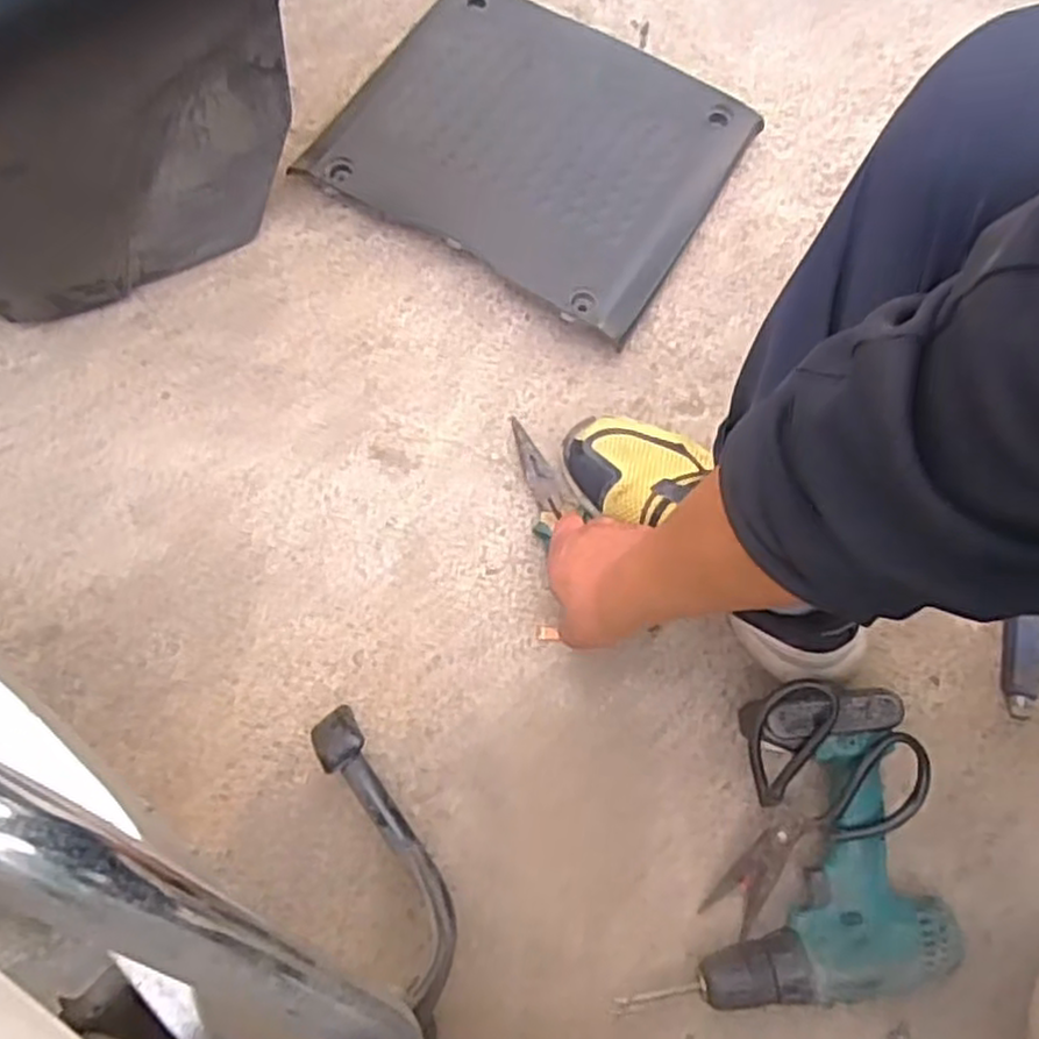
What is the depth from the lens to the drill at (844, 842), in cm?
58.5
